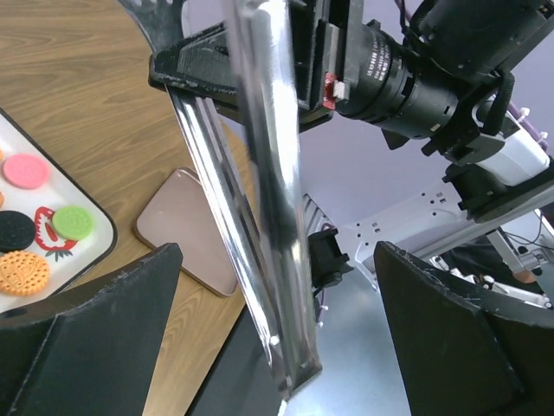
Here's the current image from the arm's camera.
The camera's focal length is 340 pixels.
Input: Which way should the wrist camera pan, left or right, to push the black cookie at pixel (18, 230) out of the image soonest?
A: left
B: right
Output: B: right
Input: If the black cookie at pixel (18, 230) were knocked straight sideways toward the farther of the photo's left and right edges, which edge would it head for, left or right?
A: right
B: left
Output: A: right
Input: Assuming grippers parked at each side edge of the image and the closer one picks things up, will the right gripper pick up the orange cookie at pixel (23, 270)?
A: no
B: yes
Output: A: no
